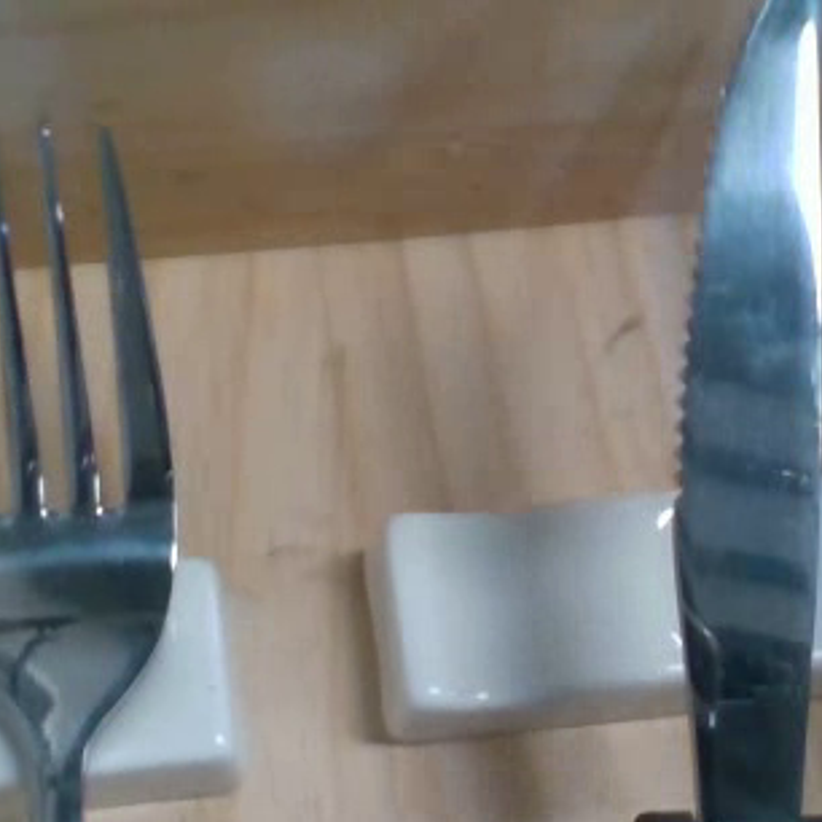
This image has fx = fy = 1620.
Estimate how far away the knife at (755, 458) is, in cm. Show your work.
Real size: about 1.4 cm
Edges: (679, 456), (819, 460)
Apparent size = sqrt((819 - 679)^2 + (460 - 456)^2) = 140 px
Depth = focal length * real size / apparent size = 1620 * 1.4 / 140 = 16.2 cm
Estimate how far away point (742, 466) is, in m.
0.168
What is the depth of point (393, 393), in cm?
27.1
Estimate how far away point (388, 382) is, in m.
0.271
